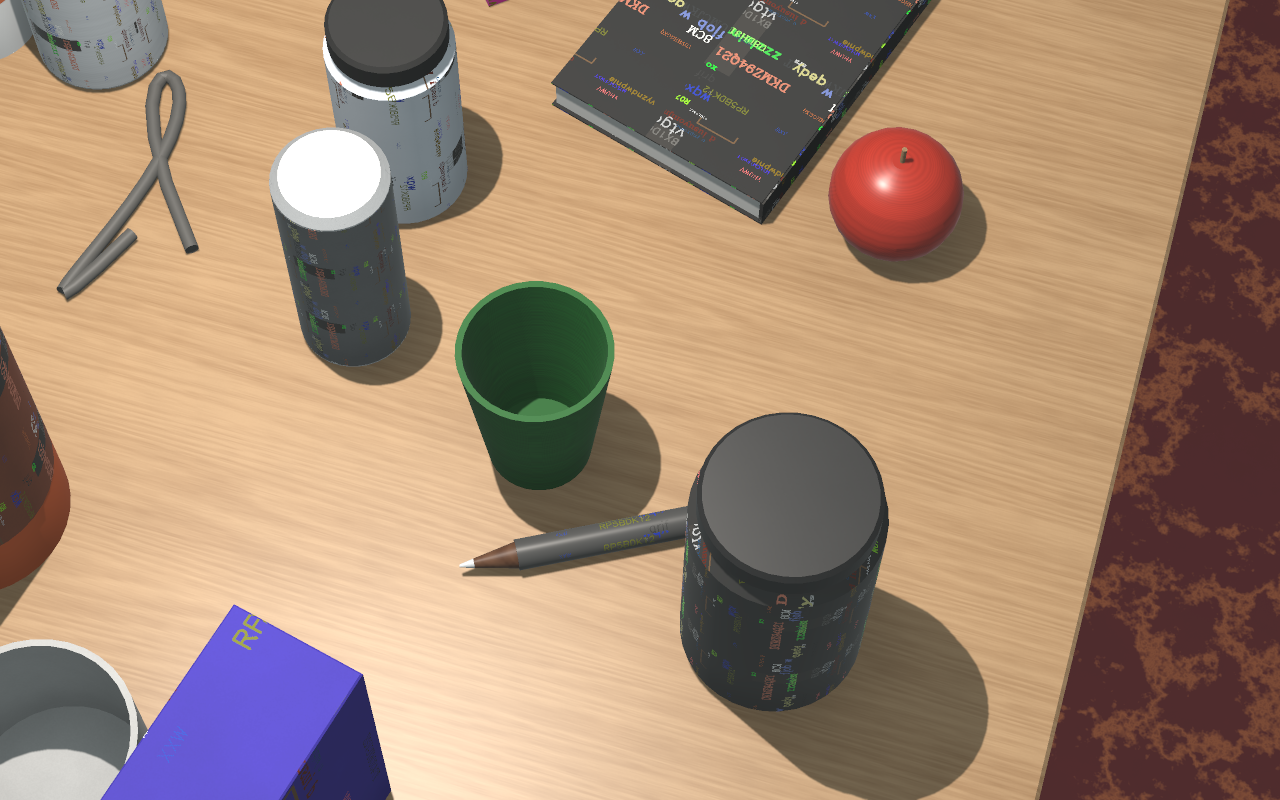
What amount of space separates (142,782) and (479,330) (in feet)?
0.881

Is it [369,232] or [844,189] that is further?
[844,189]

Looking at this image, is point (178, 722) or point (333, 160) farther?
point (333, 160)

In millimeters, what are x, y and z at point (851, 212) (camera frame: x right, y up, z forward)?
(100, 89, 1188)

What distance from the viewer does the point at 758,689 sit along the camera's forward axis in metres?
1.090

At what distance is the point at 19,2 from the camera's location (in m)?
1.254

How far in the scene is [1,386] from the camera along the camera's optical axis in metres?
1.032

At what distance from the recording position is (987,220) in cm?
123.7

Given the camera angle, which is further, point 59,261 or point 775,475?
point 59,261

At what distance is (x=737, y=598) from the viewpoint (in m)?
1.011

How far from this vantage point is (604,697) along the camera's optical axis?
3.679 ft

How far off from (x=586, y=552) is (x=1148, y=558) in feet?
2.887

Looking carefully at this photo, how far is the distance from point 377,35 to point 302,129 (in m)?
0.147

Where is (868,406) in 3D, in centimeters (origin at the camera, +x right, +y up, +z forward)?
(10.9, -0.3, 118.9)

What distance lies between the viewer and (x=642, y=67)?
1.252 m

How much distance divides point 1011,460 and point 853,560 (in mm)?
206

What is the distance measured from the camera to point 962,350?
1.204 m
